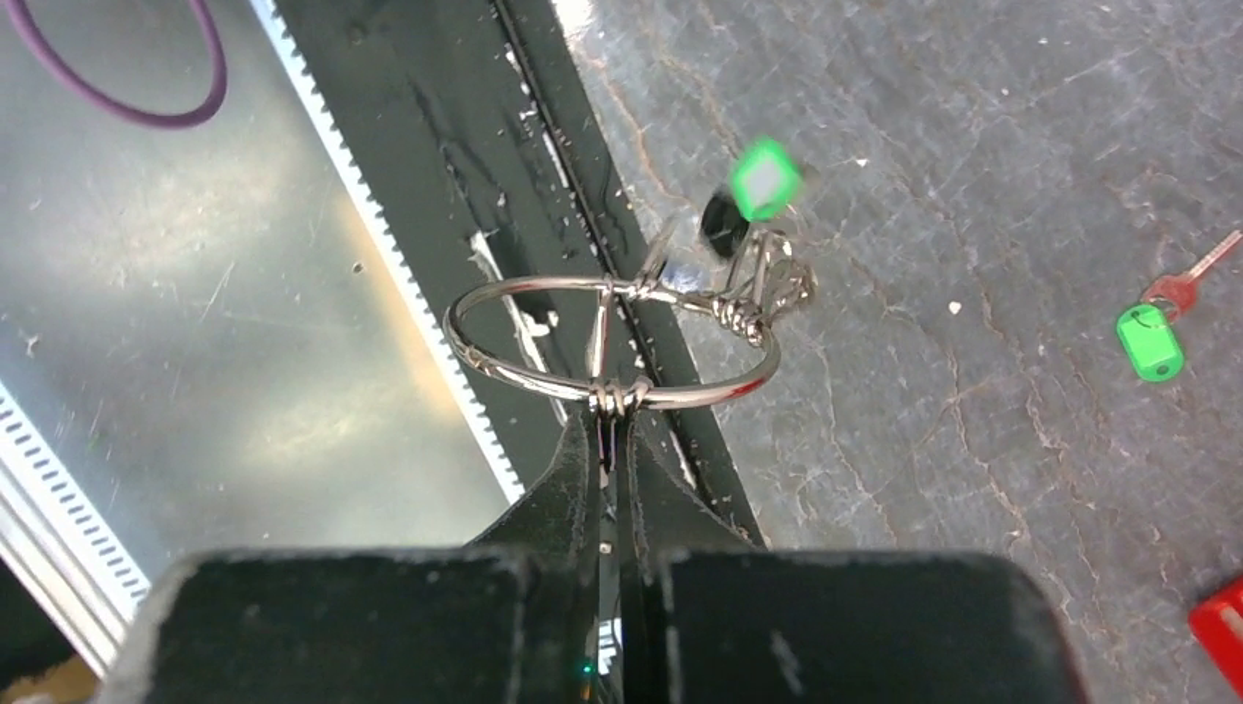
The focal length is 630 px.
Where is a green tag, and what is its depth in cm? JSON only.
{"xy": [765, 179], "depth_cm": 34.4}
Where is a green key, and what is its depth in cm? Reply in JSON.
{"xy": [1145, 333], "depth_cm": 34.1}
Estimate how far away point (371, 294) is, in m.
0.402
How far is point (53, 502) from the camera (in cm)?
51.1
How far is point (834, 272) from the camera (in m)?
0.357
